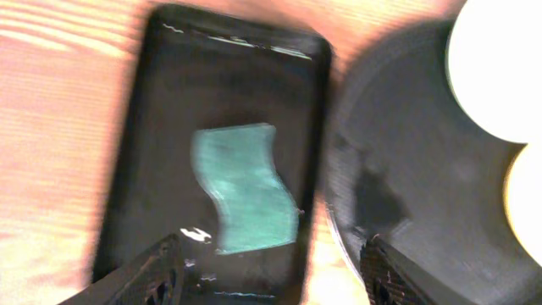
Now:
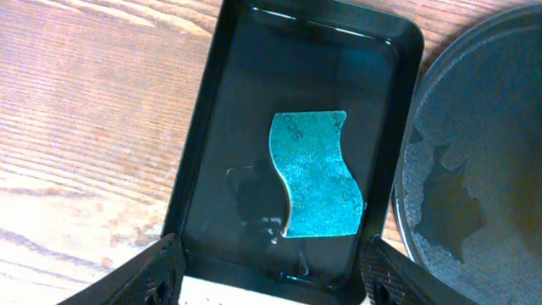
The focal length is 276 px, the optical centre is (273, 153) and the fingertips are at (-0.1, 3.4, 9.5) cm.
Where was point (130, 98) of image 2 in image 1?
[47, 127]
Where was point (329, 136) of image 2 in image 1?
[258, 150]
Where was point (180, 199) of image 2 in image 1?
[109, 228]
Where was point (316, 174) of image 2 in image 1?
[247, 189]
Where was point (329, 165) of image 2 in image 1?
[259, 179]
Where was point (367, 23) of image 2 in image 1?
[289, 42]
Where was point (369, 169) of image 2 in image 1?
[300, 179]
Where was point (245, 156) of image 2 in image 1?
[173, 176]
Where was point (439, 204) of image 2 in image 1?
[369, 204]
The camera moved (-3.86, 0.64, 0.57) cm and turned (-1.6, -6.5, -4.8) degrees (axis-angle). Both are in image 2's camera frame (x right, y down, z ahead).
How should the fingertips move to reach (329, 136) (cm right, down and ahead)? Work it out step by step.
In image 1: (258, 150)
Lens distortion: small
With the camera's turn undone = (258, 150) rotated by (1.6, 6.5, 4.8) degrees = (290, 142)
Shift in x = 290 - 329 = -39 px
Pixels from centre = 290 - 273 = 17 px
Depth = (focal length · move right - pixels from centre · move ahead) / shift = (276 · (-3.86) - 17 · 0.57) / (-39) = (-1065.36 - 9.69) / (-39) = -1075.05 / (-39) = 27.6 cm
Right of the camera = (x - centre x) · depth / focal length = (329 - 273) · 27.6 / 276 = 5.6 cm
Down from the camera = (y - centre y) · depth / focal length = (136 - 153) · 27.6 / 276 = -1.7 cm
Offset = (right, down, depth) - fingertips = (5.6, -1.7, 27.6) - (-0.1, 3.4, 9.5) = (5.7, -5.1, 18.1) cm
Is that point where the fingertips would close? no
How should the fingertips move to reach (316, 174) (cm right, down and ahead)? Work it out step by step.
In image 1: (247, 189)
Lens distortion: small
With the camera's turn undone = (247, 189) rotated by (1.6, 6.5, 4.8) degrees = (276, 180)
Shift in x = 276 - 316 = -40 px
Pixels from centre = 276 - 273 = 3 px
Depth = (focal length · move right - pixels from centre · move ahead) / shift = (276 · (-3.86) - 3 · 0.57) / (-40) = (-1065.36 - 1.71) / (-40) = -1067.07 / (-40) = 26.7 cm
Right of the camera = (x - centre x) · depth / focal length = (316 - 273) · 26.7 / 276 = 4.2 cm
Down from the camera = (y - centre y) · depth / focal length = (174 - 153) · 26.7 / 276 = 2.0 cm
Offset = (right, down, depth) - fingertips = (4.2, 2.0, 26.7) - (-0.1, 3.4, 9.5) = (4.3, -1.4, 17.2) cm
Is that point where the fingertips would close? no
